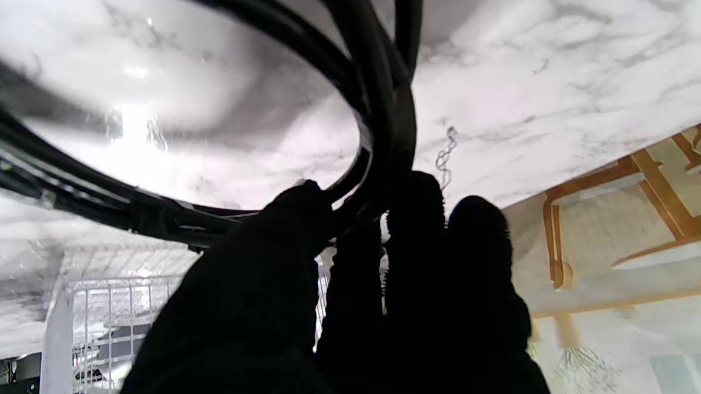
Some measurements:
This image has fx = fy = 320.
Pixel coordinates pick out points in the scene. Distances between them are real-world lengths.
- Compute the norm of the vector from pixel 550,137 to pixel 670,107.
- 8.5 centimeters
- In this image, which is closer: pixel 252,197 or pixel 60,66?
- Pixel 60,66
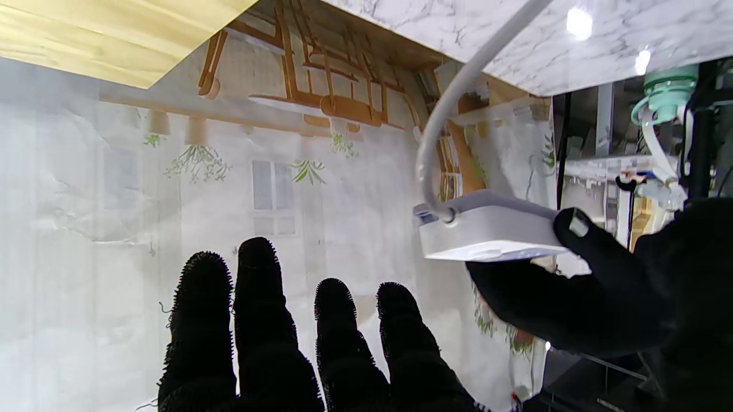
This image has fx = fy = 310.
- Compute the norm of the vector from pixel 363,125 to pixel 615,24.
- 49.0 centimeters
- In this image, which is closer: pixel 628,182 or pixel 384,139?
- Pixel 384,139
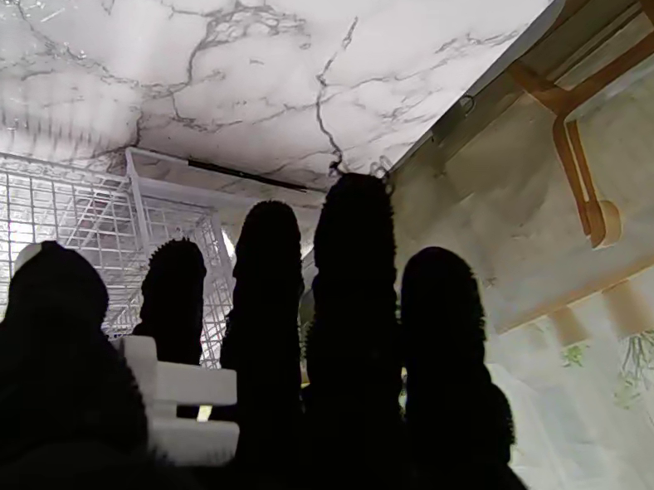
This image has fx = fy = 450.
- Compute the norm of the vector from pixel 579,425 to pixel 0,232.
- 57.7 centimeters
- In this image, which is closer: pixel 182,184 or pixel 579,425?
- Pixel 182,184
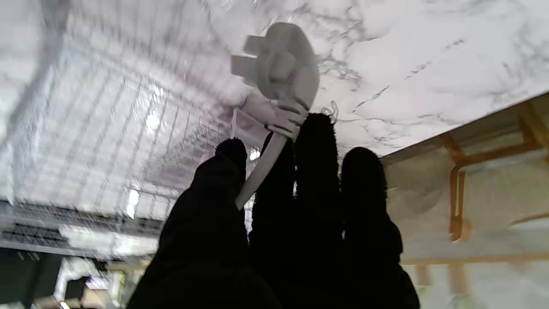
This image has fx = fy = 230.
- Compute the norm of the vector from pixel 221,28 to pixel 525,86.
- 31.6 centimeters
- In this image, which is closer: pixel 516,147 or pixel 149,95?
- Pixel 149,95
